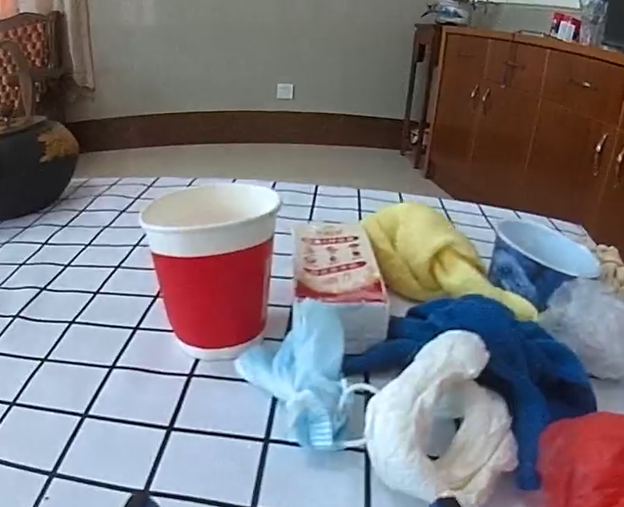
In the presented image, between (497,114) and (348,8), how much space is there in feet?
3.778

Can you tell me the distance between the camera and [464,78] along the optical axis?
1.905 metres

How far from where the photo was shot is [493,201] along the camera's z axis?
1743 millimetres

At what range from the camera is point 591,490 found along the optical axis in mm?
140

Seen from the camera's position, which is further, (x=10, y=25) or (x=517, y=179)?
(x=10, y=25)

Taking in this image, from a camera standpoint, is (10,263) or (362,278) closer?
(362,278)

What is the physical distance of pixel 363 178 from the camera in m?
2.195

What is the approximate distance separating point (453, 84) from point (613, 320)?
1984mm

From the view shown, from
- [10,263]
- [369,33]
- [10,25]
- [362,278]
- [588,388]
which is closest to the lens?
[588,388]

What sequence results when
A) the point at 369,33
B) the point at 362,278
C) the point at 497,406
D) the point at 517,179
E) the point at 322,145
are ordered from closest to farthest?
the point at 497,406 → the point at 362,278 → the point at 517,179 → the point at 369,33 → the point at 322,145

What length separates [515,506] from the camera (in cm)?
17.4

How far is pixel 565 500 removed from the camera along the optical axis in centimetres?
14.7

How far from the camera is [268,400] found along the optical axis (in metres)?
0.227

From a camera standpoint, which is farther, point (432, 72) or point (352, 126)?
point (352, 126)

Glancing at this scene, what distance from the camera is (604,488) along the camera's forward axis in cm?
13.7

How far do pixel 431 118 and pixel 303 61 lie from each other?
75.3 centimetres

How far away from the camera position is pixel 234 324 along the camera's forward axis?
24.4 centimetres

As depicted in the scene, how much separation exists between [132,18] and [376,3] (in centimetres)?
123.7

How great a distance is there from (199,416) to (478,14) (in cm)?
265.3

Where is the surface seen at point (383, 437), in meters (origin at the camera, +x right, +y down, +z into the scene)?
(0.027, 0.067, 0.169)

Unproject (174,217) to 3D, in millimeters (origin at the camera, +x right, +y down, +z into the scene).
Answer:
(-71, -21, 250)

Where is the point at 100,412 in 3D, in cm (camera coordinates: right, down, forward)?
(-10.2, 7.2, 20.9)

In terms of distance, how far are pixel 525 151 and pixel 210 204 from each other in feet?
5.014
